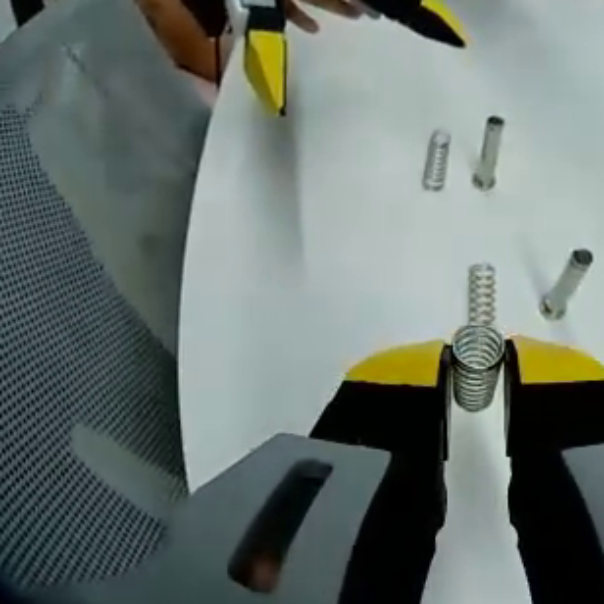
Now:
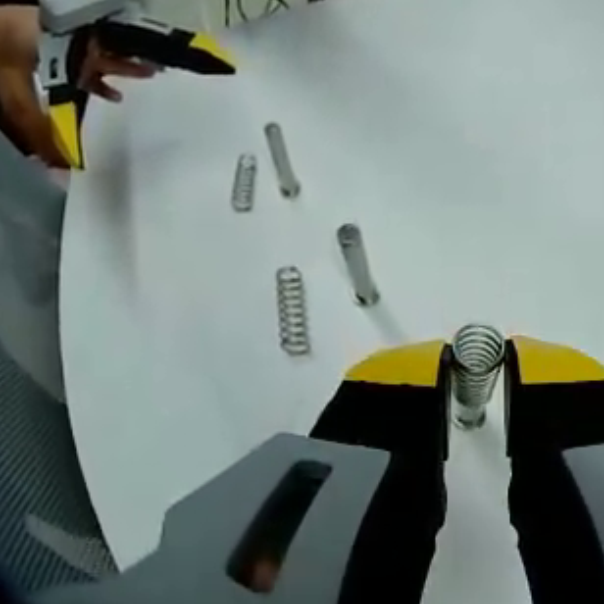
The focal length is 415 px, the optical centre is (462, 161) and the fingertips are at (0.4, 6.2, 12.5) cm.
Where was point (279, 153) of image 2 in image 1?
[492, 147]
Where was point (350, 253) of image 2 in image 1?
[572, 274]
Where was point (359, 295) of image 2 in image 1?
[547, 304]
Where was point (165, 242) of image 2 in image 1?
[335, 202]
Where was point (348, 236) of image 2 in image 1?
[580, 260]
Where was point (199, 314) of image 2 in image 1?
[372, 290]
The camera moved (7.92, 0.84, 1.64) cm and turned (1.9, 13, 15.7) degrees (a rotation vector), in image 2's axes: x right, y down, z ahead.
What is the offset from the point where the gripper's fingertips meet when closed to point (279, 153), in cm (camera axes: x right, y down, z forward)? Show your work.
In image 1: (492, 147)
Lens distortion: too large to triangulate
Depth ≈ 26.4 cm
Right of the camera ≈ -12.5 cm
Down from the camera ≈ -0.5 cm
From the fingertips = (right, down, depth) - fingertips = (-12.5, -0.5, 26.4) - (0.4, 6.2, 12.5) = (-12.9, -6.7, 13.9) cm
Between the fingers? no
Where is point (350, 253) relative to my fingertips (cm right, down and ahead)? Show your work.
In image 1: (572, 274)
Lens distortion: too large to triangulate
Depth ≈ 19.2 cm
Right of the camera ≈ -5.4 cm
Down from the camera ≈ 4.5 cm
From the fingertips = (right, down, depth) - fingertips = (-5.4, 4.5, 19.2) - (0.4, 6.2, 12.5) = (-5.8, -1.7, 6.7) cm
Between the fingers? no
